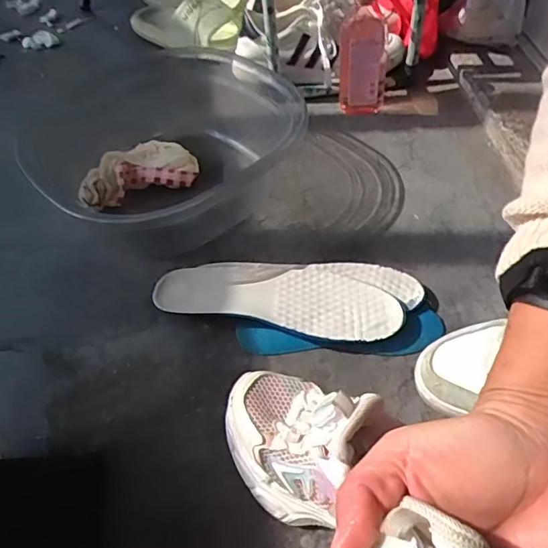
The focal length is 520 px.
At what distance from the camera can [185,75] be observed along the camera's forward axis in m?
0.732

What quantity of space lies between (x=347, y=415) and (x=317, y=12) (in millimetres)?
590

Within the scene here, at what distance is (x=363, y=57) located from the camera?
656 millimetres

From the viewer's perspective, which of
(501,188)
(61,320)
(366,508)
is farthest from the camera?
(501,188)

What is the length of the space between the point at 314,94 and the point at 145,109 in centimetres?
24.6

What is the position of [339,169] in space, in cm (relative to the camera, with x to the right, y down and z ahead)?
(8.2, -13.1, 64.9)

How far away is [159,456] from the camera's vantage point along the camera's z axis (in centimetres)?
43.6

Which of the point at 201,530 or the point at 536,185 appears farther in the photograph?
the point at 201,530

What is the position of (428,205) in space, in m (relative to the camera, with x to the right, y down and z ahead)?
(0.178, -0.079, 0.600)

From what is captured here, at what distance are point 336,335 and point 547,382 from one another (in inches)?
10.24

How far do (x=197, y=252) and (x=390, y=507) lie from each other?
39.0 centimetres

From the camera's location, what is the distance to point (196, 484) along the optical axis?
42.3cm

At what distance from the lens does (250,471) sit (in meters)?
0.402

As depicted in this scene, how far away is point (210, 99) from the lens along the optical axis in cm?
77.7

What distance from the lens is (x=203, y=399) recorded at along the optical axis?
470 millimetres

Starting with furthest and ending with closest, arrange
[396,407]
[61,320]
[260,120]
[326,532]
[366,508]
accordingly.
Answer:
[260,120] → [61,320] → [396,407] → [326,532] → [366,508]

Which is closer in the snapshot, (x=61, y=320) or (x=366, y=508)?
(x=366, y=508)

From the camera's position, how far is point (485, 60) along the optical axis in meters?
0.741

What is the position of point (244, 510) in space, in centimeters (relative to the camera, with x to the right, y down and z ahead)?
(-2.3, 18.6, 40.9)

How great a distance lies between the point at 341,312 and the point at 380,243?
0.117m

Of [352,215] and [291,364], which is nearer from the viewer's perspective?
[291,364]

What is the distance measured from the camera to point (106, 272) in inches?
22.27

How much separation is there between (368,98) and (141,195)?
0.333m
